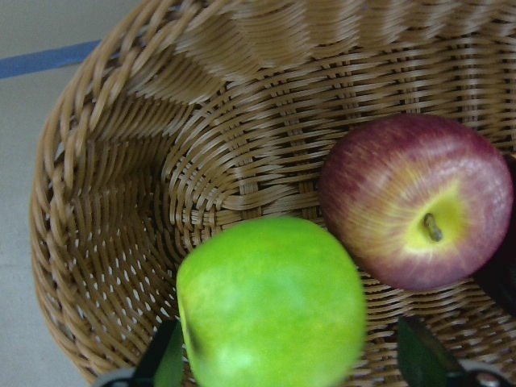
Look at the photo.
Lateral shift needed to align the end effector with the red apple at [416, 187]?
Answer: 1.9in to the right
